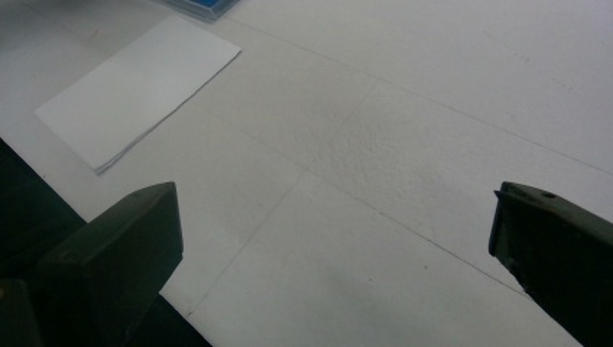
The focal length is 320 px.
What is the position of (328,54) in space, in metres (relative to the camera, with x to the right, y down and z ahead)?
(0.018, -0.096, 0.252)

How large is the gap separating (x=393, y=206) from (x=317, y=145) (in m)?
0.06

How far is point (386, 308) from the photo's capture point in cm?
15.6

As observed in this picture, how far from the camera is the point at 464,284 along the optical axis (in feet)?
0.52

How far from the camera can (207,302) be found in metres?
0.17

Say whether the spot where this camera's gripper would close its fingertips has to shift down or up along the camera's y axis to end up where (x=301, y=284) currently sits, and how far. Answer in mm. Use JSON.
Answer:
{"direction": "down", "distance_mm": 52}

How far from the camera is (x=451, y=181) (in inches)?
7.34

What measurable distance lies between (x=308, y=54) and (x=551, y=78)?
0.17 m

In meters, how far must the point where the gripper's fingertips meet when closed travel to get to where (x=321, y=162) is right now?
0.09

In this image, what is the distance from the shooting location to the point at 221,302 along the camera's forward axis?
16.6cm

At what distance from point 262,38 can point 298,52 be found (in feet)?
0.13

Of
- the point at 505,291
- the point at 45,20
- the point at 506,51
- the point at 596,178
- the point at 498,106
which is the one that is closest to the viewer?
the point at 505,291

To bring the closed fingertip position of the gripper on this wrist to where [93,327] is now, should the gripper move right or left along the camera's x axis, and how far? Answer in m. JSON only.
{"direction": "left", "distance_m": 0.047}

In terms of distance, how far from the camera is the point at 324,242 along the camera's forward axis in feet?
0.58

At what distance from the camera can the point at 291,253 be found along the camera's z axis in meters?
0.17

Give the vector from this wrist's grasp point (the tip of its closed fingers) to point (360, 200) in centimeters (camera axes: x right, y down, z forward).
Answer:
(2.4, 1.0, 7.4)

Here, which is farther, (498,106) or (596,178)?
(498,106)

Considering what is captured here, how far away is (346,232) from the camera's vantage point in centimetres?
17.8

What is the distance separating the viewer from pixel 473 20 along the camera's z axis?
0.25 meters

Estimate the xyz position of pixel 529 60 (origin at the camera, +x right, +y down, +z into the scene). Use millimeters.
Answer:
(163, -82, 227)

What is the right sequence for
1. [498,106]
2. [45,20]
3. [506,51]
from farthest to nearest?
[45,20]
[506,51]
[498,106]

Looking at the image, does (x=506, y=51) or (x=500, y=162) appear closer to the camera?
(x=500, y=162)

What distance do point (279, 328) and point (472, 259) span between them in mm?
105

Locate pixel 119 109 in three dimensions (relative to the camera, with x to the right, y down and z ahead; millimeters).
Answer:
(-147, -50, 246)

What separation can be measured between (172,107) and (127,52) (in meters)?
0.09

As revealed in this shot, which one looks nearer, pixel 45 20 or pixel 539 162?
pixel 539 162

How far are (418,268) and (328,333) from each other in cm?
5.7
